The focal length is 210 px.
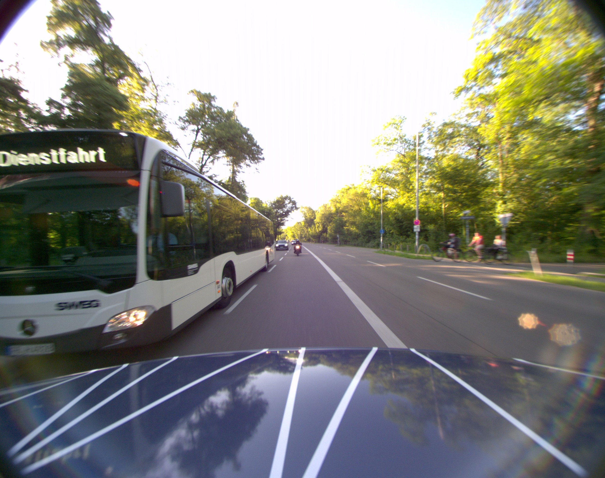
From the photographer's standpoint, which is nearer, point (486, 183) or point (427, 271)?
point (427, 271)

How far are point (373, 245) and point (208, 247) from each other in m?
32.3

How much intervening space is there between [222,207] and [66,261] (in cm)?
280

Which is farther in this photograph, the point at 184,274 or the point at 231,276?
the point at 231,276

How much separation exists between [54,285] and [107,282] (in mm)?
617

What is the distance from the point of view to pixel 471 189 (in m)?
19.2

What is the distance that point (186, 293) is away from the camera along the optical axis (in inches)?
128

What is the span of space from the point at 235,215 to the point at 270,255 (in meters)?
6.68

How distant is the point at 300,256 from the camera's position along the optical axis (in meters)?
20.0

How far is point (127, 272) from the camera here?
2605 mm

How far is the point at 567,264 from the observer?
1343cm

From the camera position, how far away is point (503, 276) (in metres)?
7.98

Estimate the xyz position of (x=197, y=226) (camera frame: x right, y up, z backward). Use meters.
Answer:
(-1.86, 0.27, -3.71)

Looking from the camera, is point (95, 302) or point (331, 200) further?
point (331, 200)

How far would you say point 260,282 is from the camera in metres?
8.68

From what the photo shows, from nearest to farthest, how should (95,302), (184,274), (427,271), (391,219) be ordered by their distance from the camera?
(95,302) < (184,274) < (427,271) < (391,219)

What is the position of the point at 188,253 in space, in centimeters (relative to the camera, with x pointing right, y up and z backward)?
(-198, -21, -365)

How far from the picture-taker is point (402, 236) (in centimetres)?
3003

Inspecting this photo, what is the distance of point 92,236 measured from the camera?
425cm

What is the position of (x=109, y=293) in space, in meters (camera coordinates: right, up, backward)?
(-2.20, -0.58, -2.40)

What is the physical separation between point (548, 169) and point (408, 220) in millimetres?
15457

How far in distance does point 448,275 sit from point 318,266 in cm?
625

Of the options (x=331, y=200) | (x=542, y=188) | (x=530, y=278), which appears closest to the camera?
(x=530, y=278)
